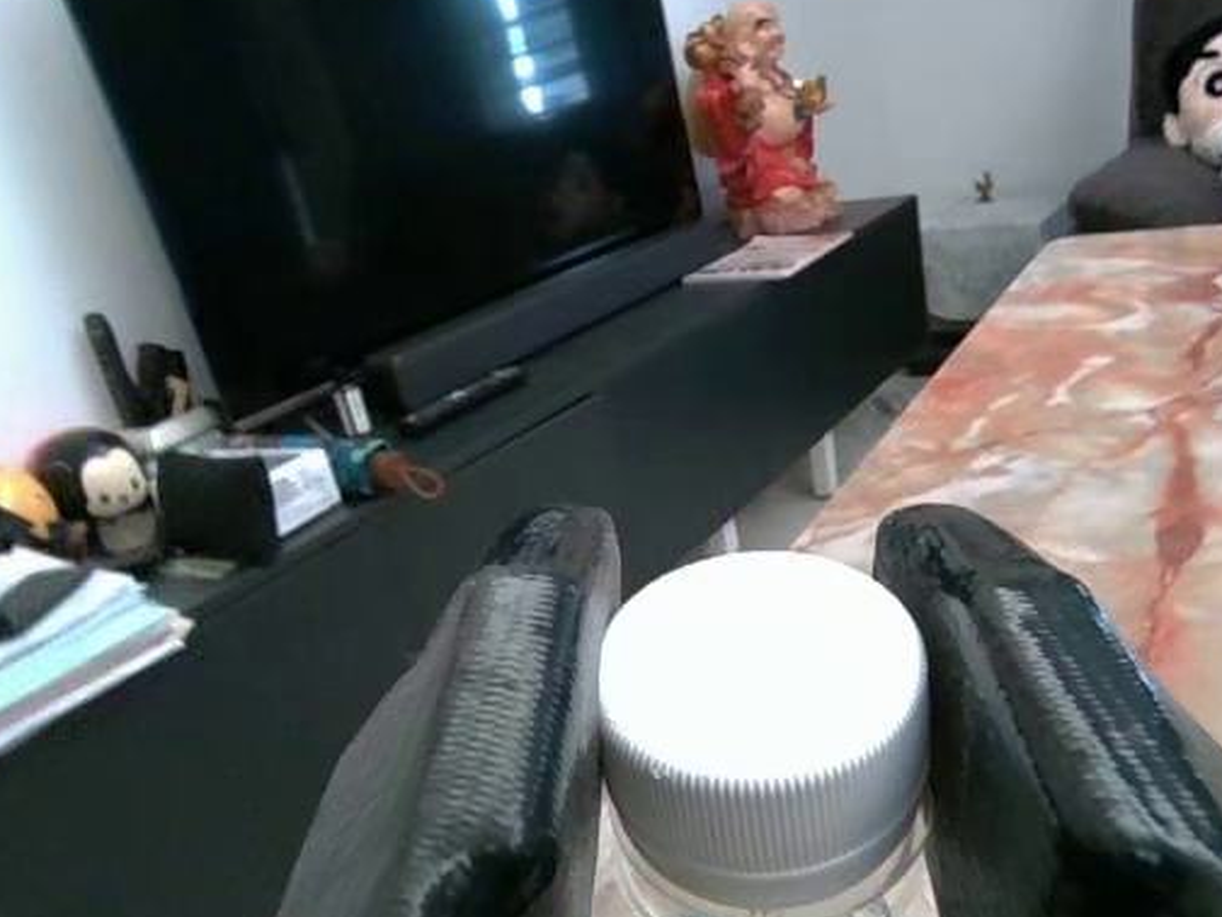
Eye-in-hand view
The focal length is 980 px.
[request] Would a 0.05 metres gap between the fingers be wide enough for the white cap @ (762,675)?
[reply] yes
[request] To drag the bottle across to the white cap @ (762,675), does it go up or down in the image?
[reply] up
